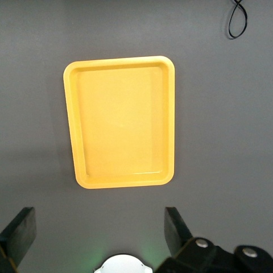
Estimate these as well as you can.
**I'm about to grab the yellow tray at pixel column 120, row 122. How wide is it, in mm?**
263

